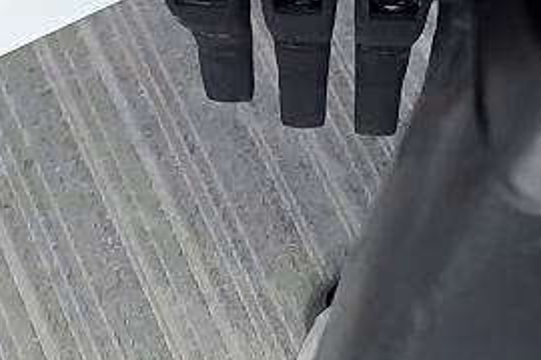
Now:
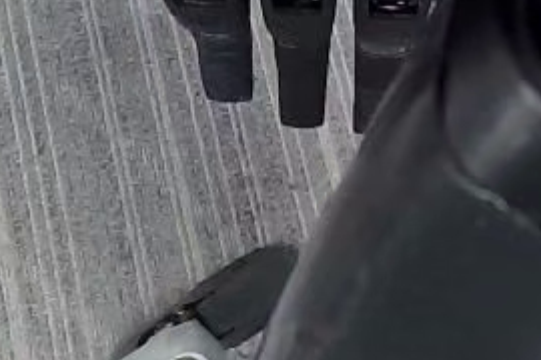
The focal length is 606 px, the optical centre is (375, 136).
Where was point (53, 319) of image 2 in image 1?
[242, 294]
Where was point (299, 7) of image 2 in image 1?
on the gripper
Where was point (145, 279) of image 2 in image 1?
[310, 243]
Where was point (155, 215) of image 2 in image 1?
[303, 184]
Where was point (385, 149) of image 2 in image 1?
on the gripper
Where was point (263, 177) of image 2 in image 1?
hidden
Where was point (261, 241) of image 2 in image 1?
hidden
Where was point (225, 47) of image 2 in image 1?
on the gripper
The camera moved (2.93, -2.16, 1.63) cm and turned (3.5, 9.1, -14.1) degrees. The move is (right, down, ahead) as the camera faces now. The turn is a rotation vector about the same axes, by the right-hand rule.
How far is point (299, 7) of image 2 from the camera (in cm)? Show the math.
Same point in image 1: it moves with the camera, so can't triangulate
Estimated depth ~ 11.7 cm
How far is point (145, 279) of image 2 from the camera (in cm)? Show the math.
Same point in image 1: (310, 243)
Lens distortion: small
With the camera's turn undone = (310, 243) rotated by (-3.5, -9.1, 14.1) degrees = (179, 253)
Disparity in x = 179 - 145 = 34 px
Pixels from centre = 179 - 375 = -196 px
Depth = (focal length * move right - pixels from centre * move ahead) / disparity = (606 * 2.93 - (-196) * 1.63) / 34 = (1775.58 - (-319.48)) / 34 = 2095.06 / 34 = 61.6 cm
